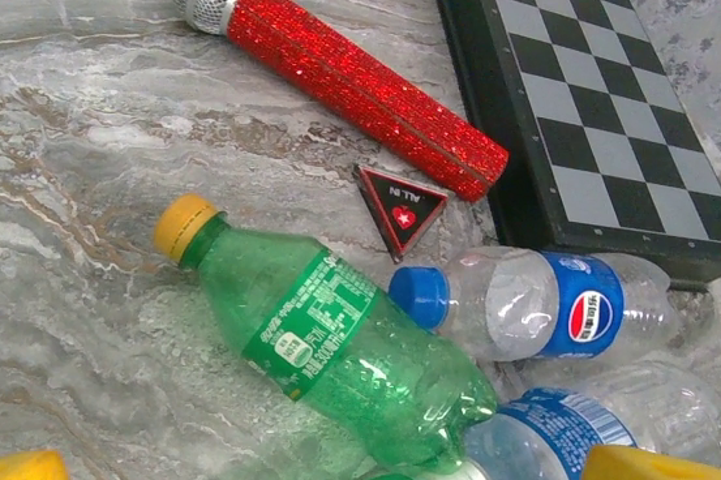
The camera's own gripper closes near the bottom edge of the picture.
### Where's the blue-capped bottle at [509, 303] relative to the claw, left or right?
Right, as far as I can tell.

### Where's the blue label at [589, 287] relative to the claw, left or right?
Right, as far as I can tell.

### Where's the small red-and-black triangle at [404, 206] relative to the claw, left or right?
Right, as far as I can tell.

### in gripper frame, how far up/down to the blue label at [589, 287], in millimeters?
In the end effector's frame, the vertical correction needed to align with the blue label at [589, 287] is 38 millimeters down.

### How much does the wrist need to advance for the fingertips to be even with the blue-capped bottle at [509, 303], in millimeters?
146 millimeters.

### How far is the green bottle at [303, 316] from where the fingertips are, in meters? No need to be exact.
0.11 meters from the fingertips.

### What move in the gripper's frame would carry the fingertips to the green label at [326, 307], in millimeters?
Using the gripper's own axes, the move from the fingertips to the green label at [326, 307] is 2 millimeters to the right, 22 millimeters down and 107 millimeters forward.

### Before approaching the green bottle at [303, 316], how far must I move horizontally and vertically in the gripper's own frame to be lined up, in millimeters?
The alignment correction needed for the green bottle at [303, 316] in the gripper frame is 7 millimeters to the left and 24 millimeters down.

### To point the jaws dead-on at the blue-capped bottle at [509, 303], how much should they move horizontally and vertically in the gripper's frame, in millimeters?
Move 89 millimeters to the right and 40 millimeters down.

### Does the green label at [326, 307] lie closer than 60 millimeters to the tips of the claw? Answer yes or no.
no

